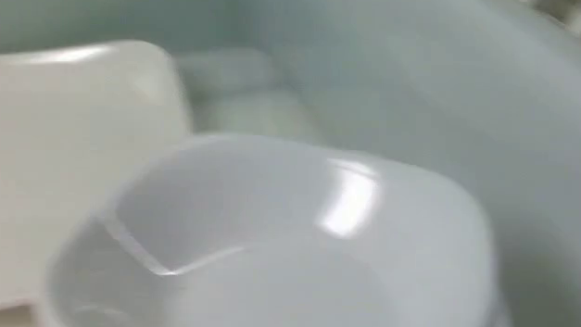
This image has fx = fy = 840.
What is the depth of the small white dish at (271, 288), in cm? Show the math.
Physical size ≈ 13.3 cm
Edges: (50, 269), (496, 286)
Apparent size = √((496 - 50)² + (286 - 269)²) = 446 px
Distance from the camera = focal length × physical size / apparent size = 840 × 13.3 / 446 = 25.0 cm
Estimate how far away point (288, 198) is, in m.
0.296
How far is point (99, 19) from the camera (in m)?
0.566
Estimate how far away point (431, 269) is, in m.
0.266
